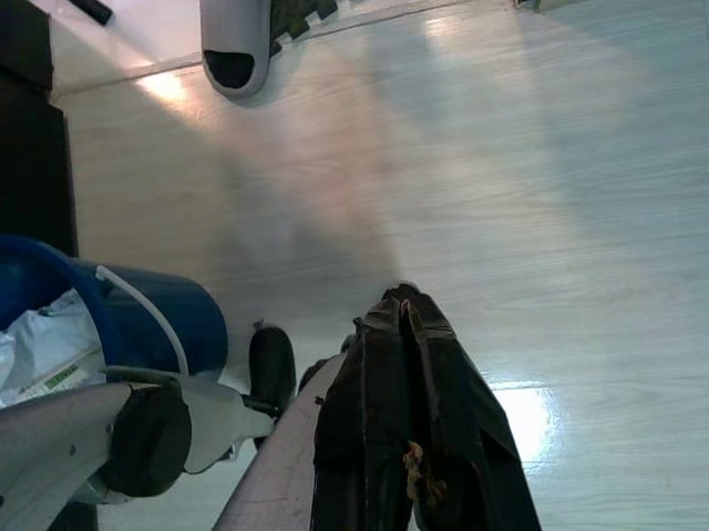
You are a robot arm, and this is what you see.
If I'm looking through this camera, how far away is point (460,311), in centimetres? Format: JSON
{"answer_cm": 63}
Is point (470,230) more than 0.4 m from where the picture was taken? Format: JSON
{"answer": true}
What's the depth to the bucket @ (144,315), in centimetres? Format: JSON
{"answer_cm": 49}
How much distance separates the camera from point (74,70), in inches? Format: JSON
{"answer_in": 30}
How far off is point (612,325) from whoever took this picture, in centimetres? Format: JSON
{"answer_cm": 59}
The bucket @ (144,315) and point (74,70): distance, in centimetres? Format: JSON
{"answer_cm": 54}
